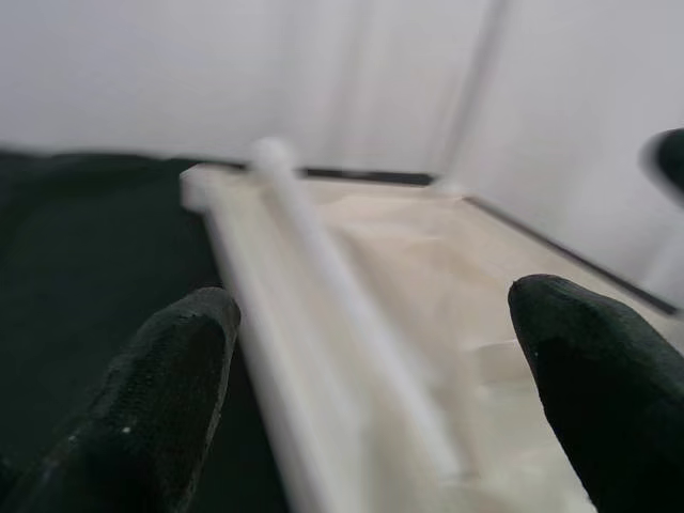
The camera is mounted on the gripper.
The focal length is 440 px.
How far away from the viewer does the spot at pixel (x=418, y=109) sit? It's 29.2 in away.
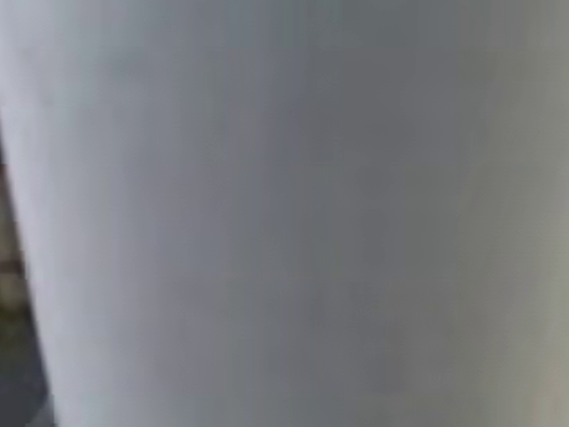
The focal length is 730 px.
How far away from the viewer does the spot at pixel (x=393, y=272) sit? It's 1.8 in away.
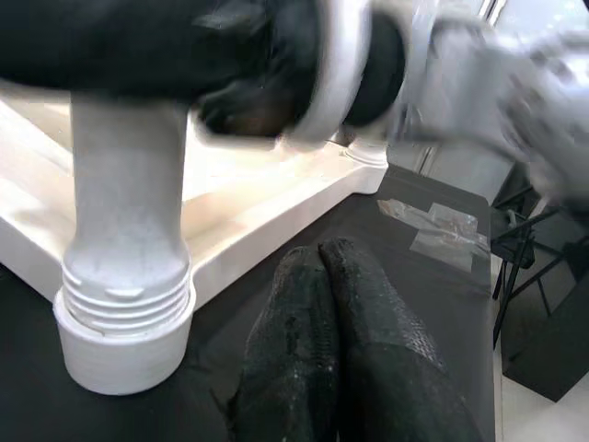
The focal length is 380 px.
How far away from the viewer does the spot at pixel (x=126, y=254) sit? It's 5.9 in away.
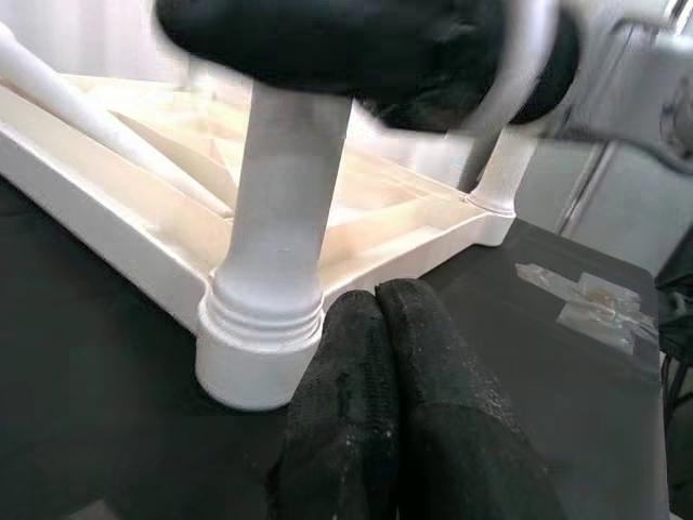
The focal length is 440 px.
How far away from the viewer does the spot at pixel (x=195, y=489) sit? It's 6.0 in away.
